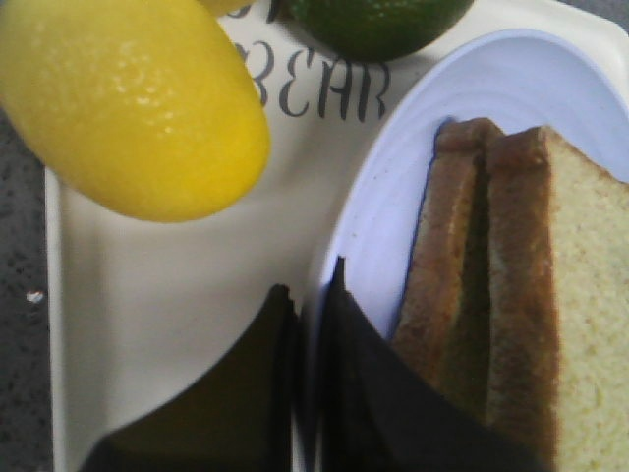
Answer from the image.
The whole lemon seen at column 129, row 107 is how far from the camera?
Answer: 11.6 cm, roughly.
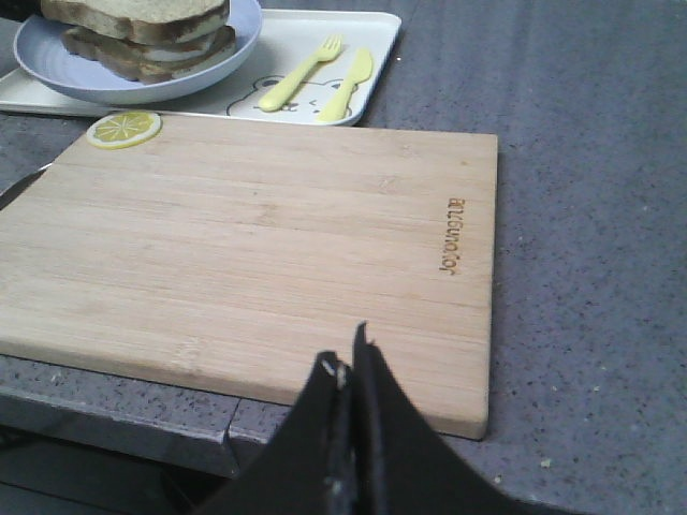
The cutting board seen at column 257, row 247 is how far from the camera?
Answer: 31.8 cm, roughly.
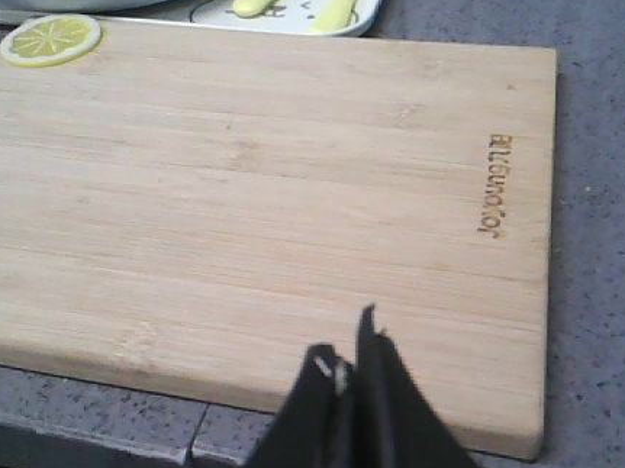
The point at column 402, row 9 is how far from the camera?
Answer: 46.9 cm, roughly.
